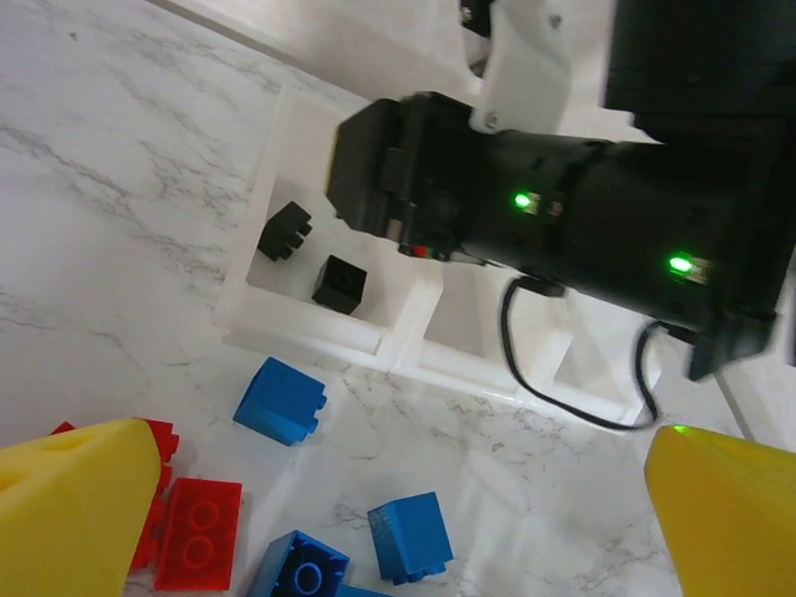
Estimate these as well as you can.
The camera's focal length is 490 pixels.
Prompt: Any idea how wide the blue lego at x=280, y=403 is?
Response: 43 mm.

Prompt: depth from camera for the red lego at x=197, y=544
Response: 226 mm.

